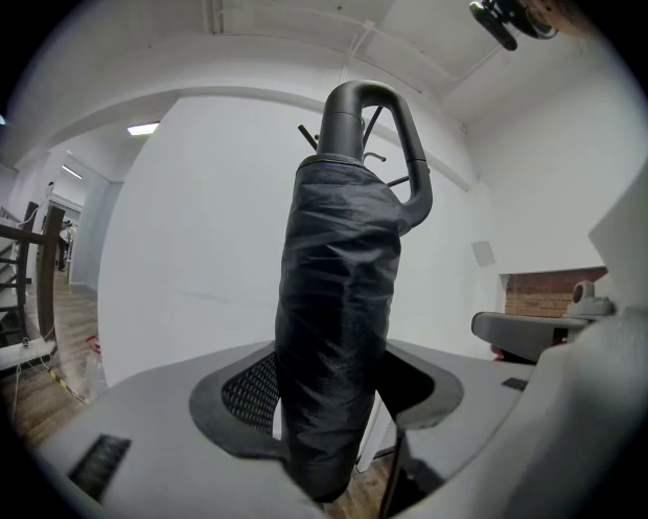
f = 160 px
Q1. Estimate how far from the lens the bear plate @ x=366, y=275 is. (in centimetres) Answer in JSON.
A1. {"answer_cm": null}

Q2. At which pixel can you see the folded black umbrella, and how far away, in centimetres? Answer in JSON.
A2. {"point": [333, 337], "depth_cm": 7}

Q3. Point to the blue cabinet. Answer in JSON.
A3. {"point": null}

